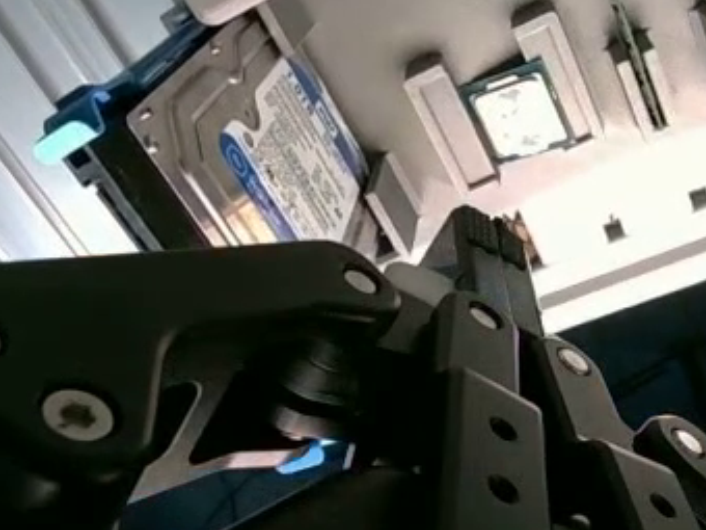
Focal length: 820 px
Operator: how much deeper in the frame is point x=478, y=183 than point x=146, y=350
No need to be exact.
Robot: It's 10 in farther away.
Operator: What's the camera's distance to point x=285, y=281? No need to be exact.
Robot: I'd say 4 in.
Operator: Find the depth of point x=202, y=102. No need to be exact.
Robot: It's roughly 10 in from the lens.
Operator: quick q: point x=185, y=104 farther from cam than point x=609, y=107?
Robot: No.
Operator: Measure how far point x=285, y=281 and point x=671, y=312 are from each other. No need to be exact.
Robot: ~50 in
Operator: What is the distance between the camera and point x=671, y=312? No need to be exact.
Robot: I'd estimate 50 in.
